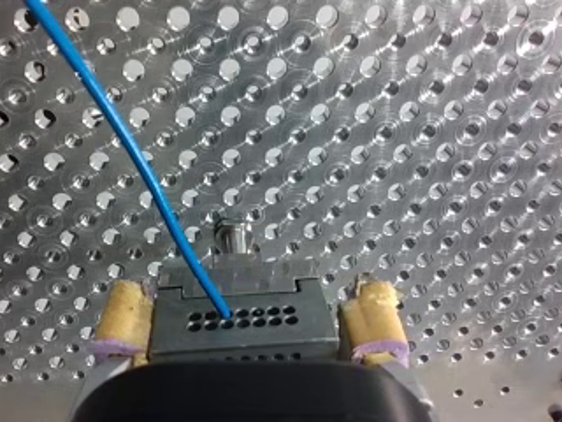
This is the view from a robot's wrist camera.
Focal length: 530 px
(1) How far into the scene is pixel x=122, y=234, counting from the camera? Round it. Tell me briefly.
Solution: Depth: 10 in.
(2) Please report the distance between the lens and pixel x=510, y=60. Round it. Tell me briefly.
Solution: 9 in from the camera.
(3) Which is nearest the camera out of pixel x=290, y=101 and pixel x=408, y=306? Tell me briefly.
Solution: Pixel x=290, y=101, I think.
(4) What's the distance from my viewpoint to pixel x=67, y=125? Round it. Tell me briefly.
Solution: Depth: 9 in.
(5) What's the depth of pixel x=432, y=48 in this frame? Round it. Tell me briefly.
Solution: About 9 in from the camera.
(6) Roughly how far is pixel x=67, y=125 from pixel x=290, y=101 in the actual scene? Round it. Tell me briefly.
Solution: About 4 in, straight-line.
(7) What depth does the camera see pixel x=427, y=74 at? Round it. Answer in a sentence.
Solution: That's 9 in.
